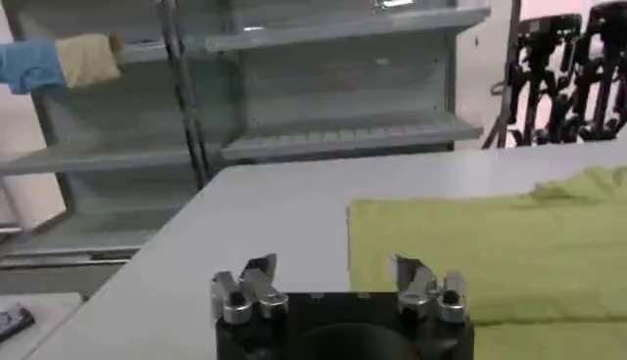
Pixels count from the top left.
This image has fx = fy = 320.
Query: In this picture, how far from the camera is the spot at (180, 186)? Answer in mm.
Result: 1523 millimetres
Query: Locate any shirt with one point. Write "None" for anything that's not in the picture.
Result: (500, 245)
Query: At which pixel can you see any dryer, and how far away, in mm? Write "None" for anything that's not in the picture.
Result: None
